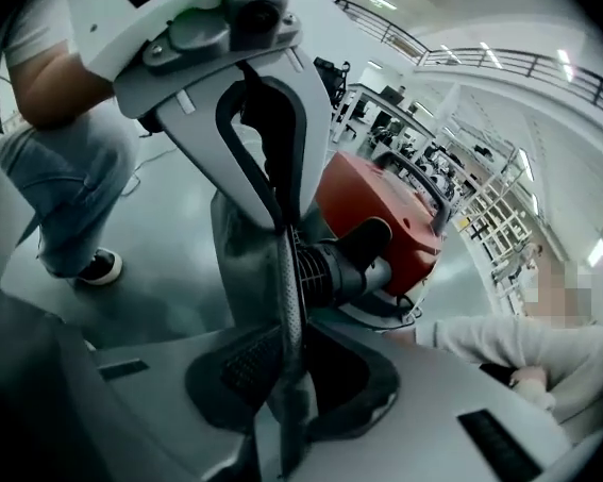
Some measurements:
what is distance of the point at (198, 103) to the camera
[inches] Its depth is about 2.3 inches.
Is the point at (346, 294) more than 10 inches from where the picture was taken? nope
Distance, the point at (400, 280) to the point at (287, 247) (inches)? Straight line: 6.0 inches.
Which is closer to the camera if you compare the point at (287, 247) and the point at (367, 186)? The point at (287, 247), by the look of it.
